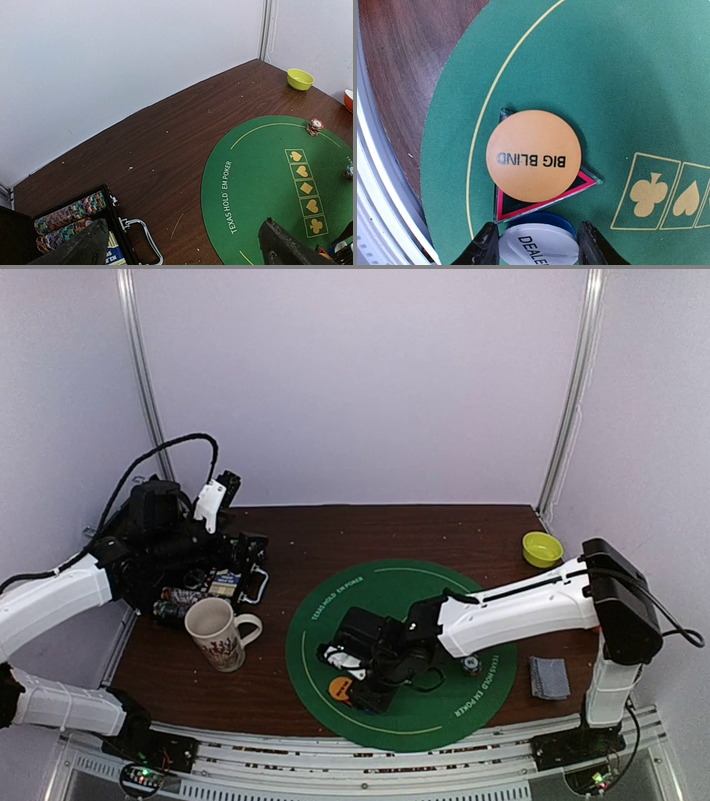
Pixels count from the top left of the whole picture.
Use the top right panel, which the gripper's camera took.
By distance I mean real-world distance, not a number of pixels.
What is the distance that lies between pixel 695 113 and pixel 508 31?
0.142m

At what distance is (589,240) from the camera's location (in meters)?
0.070

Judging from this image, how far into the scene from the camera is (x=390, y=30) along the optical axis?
104 mm

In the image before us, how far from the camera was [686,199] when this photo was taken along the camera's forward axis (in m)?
0.106

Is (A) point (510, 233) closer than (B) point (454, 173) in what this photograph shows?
Yes

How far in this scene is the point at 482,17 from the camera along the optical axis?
101 millimetres

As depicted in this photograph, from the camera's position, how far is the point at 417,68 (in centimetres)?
10.6

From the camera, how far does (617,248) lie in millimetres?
110

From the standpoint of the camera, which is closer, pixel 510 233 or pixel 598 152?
pixel 510 233

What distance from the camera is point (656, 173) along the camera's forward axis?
0.345 feet

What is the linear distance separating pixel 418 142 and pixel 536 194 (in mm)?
85

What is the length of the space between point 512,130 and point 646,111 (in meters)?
0.082

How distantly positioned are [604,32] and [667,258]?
0.189 m

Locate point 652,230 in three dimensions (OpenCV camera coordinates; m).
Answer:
(0.088, 0.075, 0.108)

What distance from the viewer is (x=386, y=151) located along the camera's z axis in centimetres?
11.4

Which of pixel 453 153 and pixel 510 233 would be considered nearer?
pixel 510 233

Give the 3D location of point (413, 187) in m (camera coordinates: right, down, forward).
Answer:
(-0.089, 0.041, 0.112)

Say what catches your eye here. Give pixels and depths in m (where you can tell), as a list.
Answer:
- blue disc [550,218]: 0.103 m
- clear triangular plaque [583,182]
- orange round button [533,155]: 0.092 m
- white round DEALER button [539,249]: 0.085 m
